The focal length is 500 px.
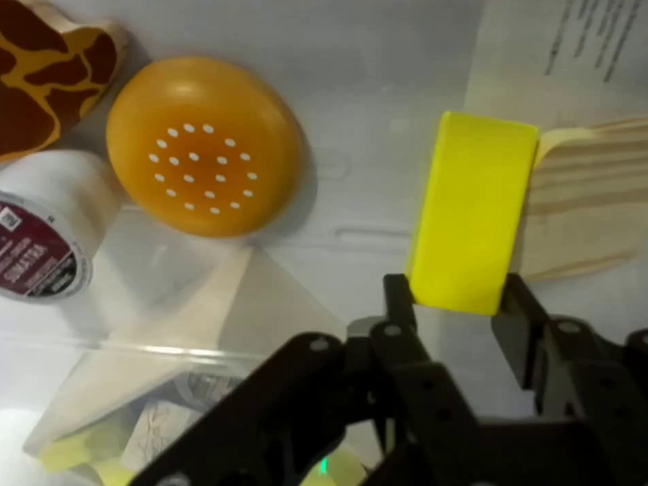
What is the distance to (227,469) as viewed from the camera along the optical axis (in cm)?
8.4

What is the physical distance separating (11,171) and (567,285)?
222 mm

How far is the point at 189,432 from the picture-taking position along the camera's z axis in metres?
0.094

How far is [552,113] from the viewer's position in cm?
17.1

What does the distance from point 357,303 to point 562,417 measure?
0.146 meters

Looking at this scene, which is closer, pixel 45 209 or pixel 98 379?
pixel 45 209

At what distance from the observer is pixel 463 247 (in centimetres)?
15.2

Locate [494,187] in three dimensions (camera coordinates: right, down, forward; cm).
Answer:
(5.1, -1.7, 14.7)

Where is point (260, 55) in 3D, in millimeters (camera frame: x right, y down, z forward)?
(-21, -65, 175)

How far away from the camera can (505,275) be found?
0.156m

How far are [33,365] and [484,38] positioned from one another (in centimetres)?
29.7

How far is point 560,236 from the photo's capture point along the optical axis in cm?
18.2

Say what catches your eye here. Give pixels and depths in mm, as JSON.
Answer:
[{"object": "toy bun", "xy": [206, 147], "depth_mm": 179}, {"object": "wooden slice", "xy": [605, 197], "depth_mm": 174}, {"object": "yellow block", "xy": [476, 209], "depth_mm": 149}, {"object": "coffee pod", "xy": [10, 245], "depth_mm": 180}]

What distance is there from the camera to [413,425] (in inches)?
3.35

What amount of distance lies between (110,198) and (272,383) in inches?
5.11

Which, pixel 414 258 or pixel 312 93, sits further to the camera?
pixel 312 93

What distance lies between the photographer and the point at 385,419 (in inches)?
4.34

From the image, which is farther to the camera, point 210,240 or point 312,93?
point 210,240
